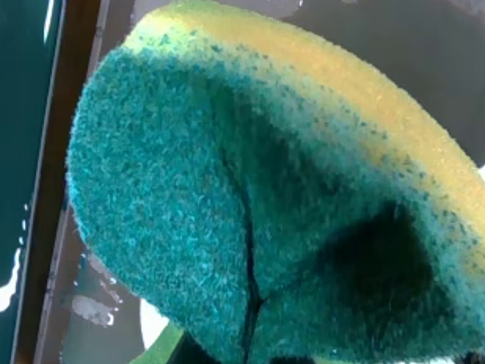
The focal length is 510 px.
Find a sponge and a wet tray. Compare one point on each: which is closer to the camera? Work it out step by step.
Sponge: pixel (288, 209), depth ≈ 7.2 cm
Wet tray: pixel (473, 22), depth ≈ 25.7 cm
Compare the depths: 7.2 < 25.7
Answer: sponge
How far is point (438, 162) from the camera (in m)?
0.073
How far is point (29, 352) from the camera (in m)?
0.272
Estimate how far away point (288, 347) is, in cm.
7.4
